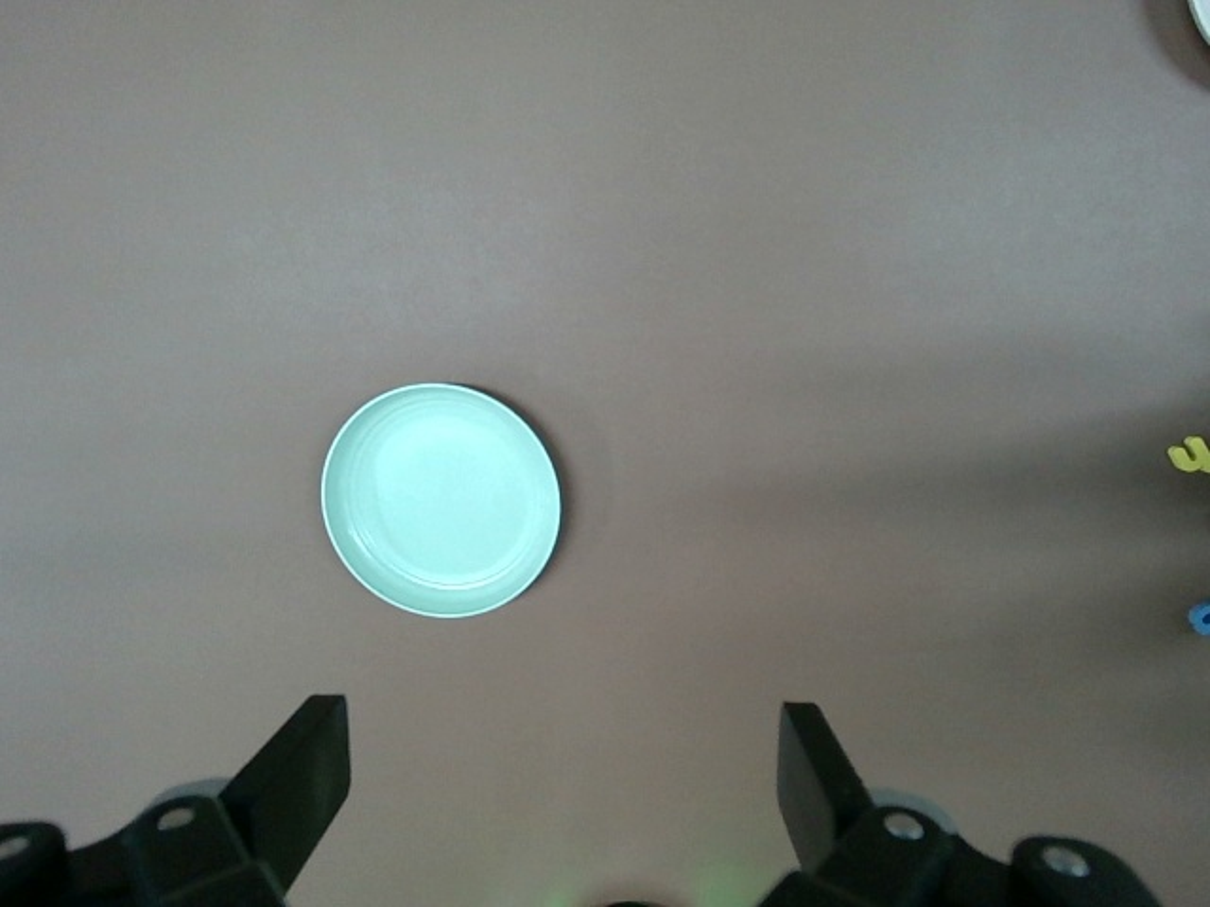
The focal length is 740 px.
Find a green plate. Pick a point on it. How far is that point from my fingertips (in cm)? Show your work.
Where the fingertips would meet: at (564, 738), depth ≈ 16.4 cm
Green plate: at (439, 499), depth ≈ 62.3 cm
Ahead = object depth − fingertip depth = 62.3 − 16.4 = 45.9 cm
Right of the fingertips ≈ -13.5 cm
Down from the fingertips ≈ -3.0 cm
Straight-line distance = √(ahead² + right² + down²) = √(45.9² + (-13.5)² + (-3.0)²) = 47.9 cm
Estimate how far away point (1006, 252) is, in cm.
56.4
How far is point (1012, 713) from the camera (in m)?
0.643
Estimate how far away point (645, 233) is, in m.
0.574
